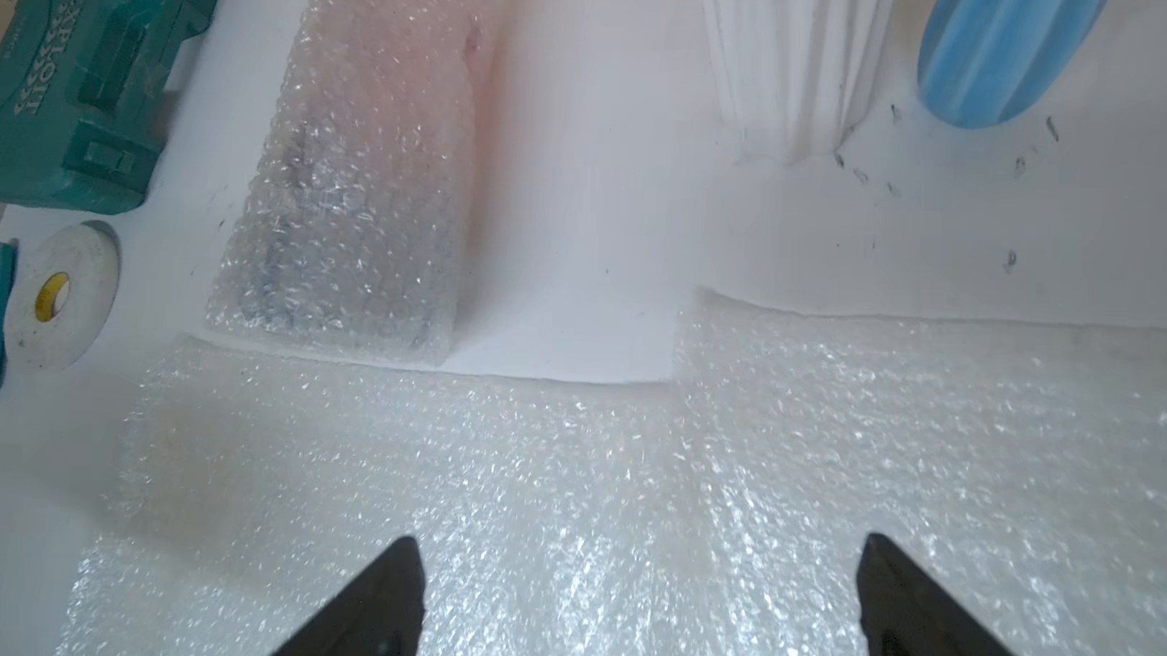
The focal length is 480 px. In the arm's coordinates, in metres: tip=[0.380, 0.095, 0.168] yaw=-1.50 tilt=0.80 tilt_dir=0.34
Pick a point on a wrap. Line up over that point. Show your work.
Wrap: at (372, 167)
Going straight down, the gripper lands at: (714, 498)
Offset right in the picture ≈ -0.163 m
Offset up in the picture ≈ 0.150 m
Picture right, in the arm's axes = (cos(yaw), sin(yaw)) = (cos(-1.50), sin(-1.50)) = (0.071, -0.997)
Picture up, in the arm's axes = (-sin(yaw), cos(yaw)) = (0.997, 0.071)
Move = offset right × picture right + offset up × picture up = -0.163 × (0.071, -0.997) + 0.150 × (0.997, 0.071) = (0.138, 0.173) m
New position = tip + move = (0.380, 0.095) + (0.138, 0.173) = (0.518, 0.268) m
Distance to move = √(0.138² + 0.173²) = 0.221 m
Lined up to begin with (within 0.02 m)? 0.221 ≥ 0.02, so no
